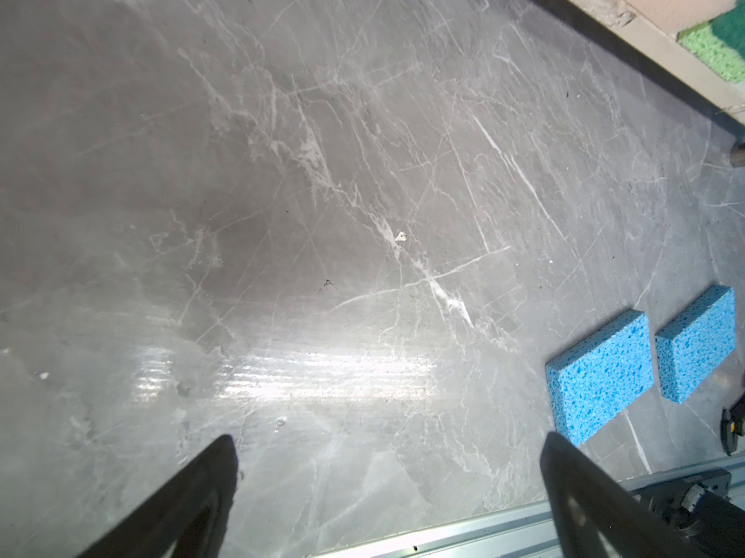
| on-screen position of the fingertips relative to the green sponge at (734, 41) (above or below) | below |
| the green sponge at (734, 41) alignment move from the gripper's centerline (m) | right 0.197, then up 0.119 |
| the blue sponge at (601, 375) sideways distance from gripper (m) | right 0.184 |
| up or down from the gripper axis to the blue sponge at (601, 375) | down |
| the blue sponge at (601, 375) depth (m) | 0.273 |
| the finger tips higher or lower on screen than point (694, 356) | lower |
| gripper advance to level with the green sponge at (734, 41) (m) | 0.153 |
